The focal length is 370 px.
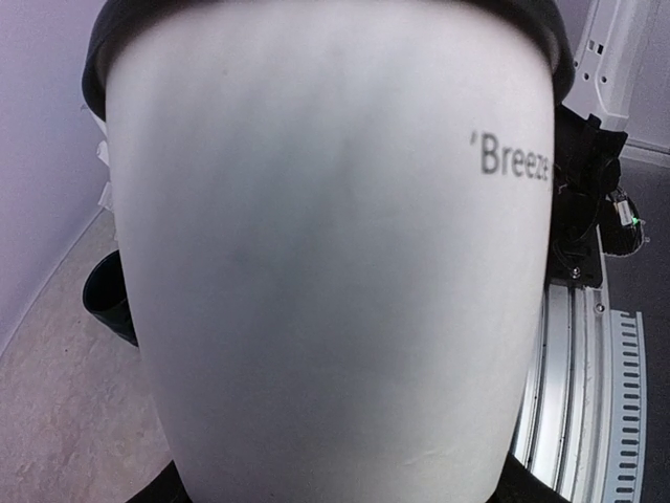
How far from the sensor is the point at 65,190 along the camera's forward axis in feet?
1.806

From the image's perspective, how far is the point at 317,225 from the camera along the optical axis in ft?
0.144

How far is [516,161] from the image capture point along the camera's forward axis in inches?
1.82

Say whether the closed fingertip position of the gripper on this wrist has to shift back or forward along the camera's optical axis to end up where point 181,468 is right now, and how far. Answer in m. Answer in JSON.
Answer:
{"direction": "back", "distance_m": 0.032}

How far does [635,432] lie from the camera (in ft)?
0.726

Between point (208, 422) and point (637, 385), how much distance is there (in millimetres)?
369

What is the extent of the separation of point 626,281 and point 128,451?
0.560m

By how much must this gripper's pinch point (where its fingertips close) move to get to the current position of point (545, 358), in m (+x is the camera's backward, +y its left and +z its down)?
(-0.198, -0.191, 0.047)

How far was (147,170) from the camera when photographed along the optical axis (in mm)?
48

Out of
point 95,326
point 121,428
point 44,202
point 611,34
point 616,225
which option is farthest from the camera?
point 44,202

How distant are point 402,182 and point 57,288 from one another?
65.7 centimetres

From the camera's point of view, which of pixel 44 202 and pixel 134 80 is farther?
pixel 44 202

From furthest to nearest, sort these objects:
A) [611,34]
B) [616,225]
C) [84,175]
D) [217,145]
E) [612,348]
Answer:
[84,175] → [616,225] → [612,348] → [611,34] → [217,145]

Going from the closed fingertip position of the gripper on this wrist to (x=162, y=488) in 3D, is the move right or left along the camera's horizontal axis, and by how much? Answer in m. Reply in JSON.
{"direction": "left", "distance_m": 0.036}

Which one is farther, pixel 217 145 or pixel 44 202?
pixel 44 202

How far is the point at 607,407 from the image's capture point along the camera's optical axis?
246 millimetres

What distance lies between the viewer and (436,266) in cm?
4.5

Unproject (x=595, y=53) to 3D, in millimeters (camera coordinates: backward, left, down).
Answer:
(-227, -219, -167)

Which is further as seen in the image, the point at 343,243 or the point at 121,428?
the point at 121,428

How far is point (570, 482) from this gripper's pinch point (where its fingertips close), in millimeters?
262

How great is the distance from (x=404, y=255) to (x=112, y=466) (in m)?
0.415

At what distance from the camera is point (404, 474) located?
5.0 cm

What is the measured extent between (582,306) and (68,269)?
73.4cm

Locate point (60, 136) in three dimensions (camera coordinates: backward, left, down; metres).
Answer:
(-0.517, 0.499, -0.209)

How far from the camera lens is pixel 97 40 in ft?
0.145

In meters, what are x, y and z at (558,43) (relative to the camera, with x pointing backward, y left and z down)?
(-0.046, -0.036, -0.034)

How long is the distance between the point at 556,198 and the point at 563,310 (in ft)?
0.399
